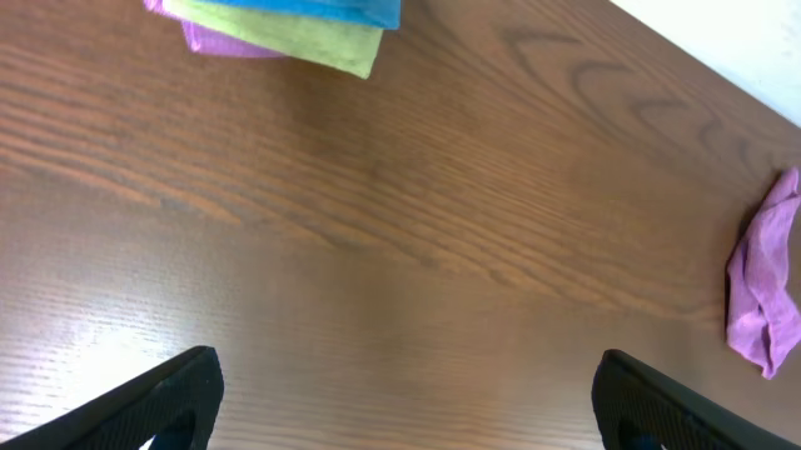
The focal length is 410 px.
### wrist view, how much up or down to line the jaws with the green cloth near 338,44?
Approximately 0.061 meters up.

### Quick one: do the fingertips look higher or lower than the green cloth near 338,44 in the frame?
In the frame, the fingertips appear lower than the green cloth near 338,44.

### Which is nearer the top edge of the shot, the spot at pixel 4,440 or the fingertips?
The fingertips are nearer the top of the shot than the spot at pixel 4,440.

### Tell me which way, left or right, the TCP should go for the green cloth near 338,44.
It's left for the green cloth near 338,44.

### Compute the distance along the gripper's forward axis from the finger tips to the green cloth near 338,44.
About 0.264 meters.

